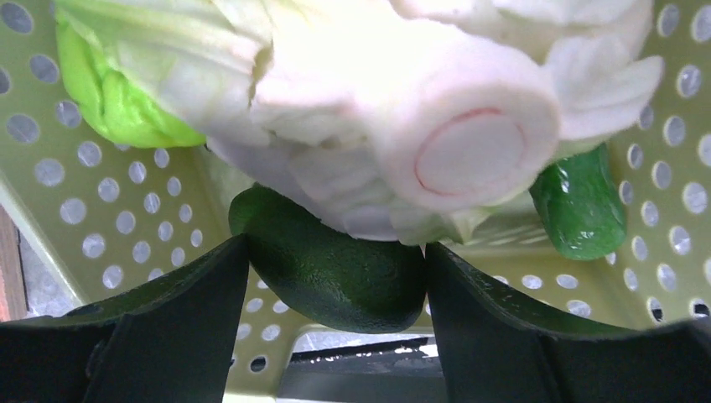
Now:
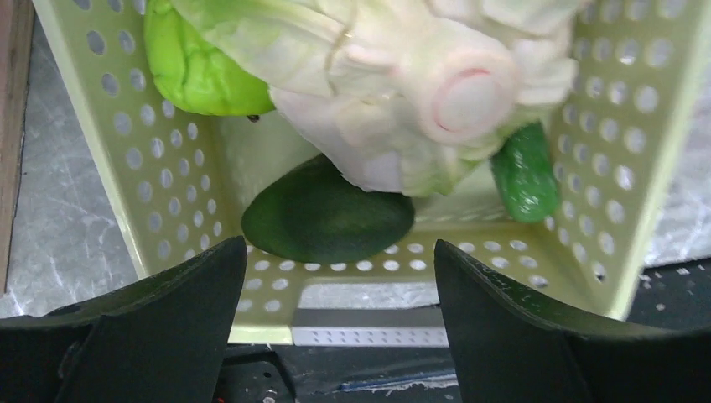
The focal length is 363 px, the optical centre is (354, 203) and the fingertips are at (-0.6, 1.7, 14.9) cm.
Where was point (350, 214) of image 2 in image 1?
[337, 265]
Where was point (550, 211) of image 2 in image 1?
[612, 248]
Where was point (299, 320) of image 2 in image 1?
[284, 388]
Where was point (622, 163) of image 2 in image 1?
out of view
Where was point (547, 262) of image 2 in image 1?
[607, 312]
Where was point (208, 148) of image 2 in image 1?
[187, 174]
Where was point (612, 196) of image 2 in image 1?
out of view
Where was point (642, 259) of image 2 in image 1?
out of view
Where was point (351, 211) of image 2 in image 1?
[339, 263]
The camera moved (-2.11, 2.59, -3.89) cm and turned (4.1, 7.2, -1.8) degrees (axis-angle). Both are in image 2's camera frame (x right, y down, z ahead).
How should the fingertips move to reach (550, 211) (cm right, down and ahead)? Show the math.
Match in image 1: (612, 248)
Lens distortion: small
Corrected for the turn = (612, 248) rotated by (-4.1, -7.2, 1.8) degrees = (549, 277)
Shift in y = 277 − 211 = 66 px
Pixels from centre = 277 − 203 = 74 px
Depth = (focal length × move down − pixels from centre × move ahead) ÷ shift = (363 × 2.59 − 74 × (-3.89)) ÷ 66 = (940.17 − (-287.86)) ÷ 66 = 1228.03 ÷ 66 = 18.6 cm
Right of the camera = (x − centre x) × depth ÷ focal length = (550 − 354) × 18.6 ÷ 363 = 10.0 cm
Down from the camera = (y − centre y) × depth ÷ focal length = (211 − 203) × 18.6 ÷ 363 = 0.4 cm
Offset = (right, down, depth) − fingertips = (10.0, 0.4, 18.6) − (-0.6, 1.7, 14.9) = (10.6, -1.3, 3.7) cm
Would the fingertips close on that exact spot? no
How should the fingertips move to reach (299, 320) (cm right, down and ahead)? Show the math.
Match in image 1: (284, 388)
Lens distortion: small
Corrected for the turn = (284, 388) rotated by (-4.1, -7.2, 1.8) degrees = (224, 426)
Shift in y = 426 − 320 = 106 px
Pixels from centre = 426 − 203 = 223 px
Depth = (focal length × move down − pixels from centre × move ahead) ÷ shift = (363 × 2.59 − 223 × (-3.89)) ÷ 106 = (940.17 − (-867.47)) ÷ 106 = 1807.64 ÷ 106 = 17.1 cm
Right of the camera = (x − centre x) × depth ÷ focal length = (299 − 354) × 17.1 ÷ 363 = -2.6 cm
Down from the camera = (y − centre y) × depth ÷ focal length = (320 − 203) × 17.1 ÷ 363 = 5.5 cm
Offset = (right, down, depth) − fingertips = (-2.6, 5.5, 17.1) − (-0.6, 1.7, 14.9) = (-2.0, 3.8, 2.2) cm
Would the fingertips close on that exact spot? no
